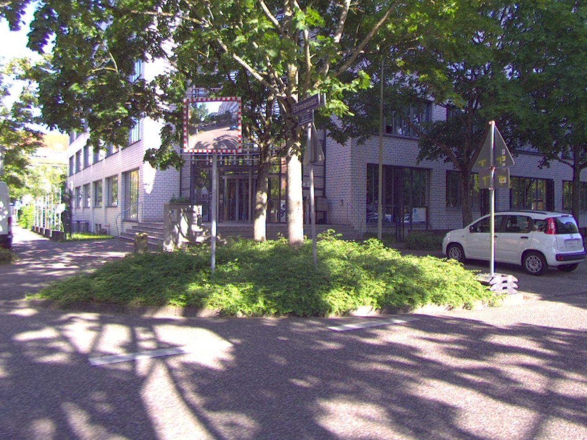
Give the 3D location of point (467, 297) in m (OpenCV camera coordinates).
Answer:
(2.86, 1.22, 7.91)

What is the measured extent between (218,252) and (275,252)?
4.20ft

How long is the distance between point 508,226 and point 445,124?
10.2m

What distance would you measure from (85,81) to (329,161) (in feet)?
43.2

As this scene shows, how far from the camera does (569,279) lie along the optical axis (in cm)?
1047

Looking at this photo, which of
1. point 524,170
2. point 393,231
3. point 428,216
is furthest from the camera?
point 524,170

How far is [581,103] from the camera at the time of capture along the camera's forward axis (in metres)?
14.0

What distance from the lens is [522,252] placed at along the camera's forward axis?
39.7ft

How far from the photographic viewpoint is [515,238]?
12252 millimetres

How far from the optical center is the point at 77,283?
778 cm

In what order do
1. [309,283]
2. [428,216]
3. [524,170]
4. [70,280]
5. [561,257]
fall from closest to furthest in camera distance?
[309,283], [70,280], [561,257], [428,216], [524,170]

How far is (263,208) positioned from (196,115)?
18.4ft

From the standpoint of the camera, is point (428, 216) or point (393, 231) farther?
point (428, 216)

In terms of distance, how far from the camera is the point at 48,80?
10783 millimetres

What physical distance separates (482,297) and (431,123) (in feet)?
48.6

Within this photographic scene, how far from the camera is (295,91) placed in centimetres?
964

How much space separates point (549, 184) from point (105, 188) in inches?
1218

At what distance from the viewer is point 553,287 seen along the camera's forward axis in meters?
9.35

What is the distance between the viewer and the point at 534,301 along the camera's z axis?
25.9ft

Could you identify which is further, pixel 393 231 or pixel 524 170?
pixel 524 170

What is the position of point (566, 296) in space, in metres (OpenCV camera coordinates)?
(4.76, 1.28, 8.48)

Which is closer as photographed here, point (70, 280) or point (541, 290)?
point (70, 280)

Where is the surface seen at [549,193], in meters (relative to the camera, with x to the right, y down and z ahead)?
(16.81, -1.70, 31.59)
